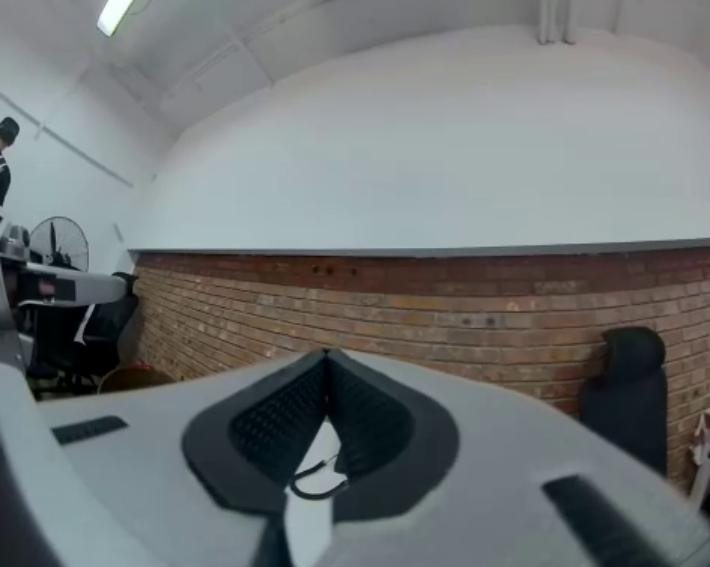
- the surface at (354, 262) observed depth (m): 1.009
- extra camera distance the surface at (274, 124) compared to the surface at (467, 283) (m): 0.496
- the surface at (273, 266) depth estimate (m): 1.160
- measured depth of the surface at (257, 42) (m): 1.155
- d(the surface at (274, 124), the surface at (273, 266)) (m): 1.093
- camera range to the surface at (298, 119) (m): 1.234
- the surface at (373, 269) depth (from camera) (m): 0.970
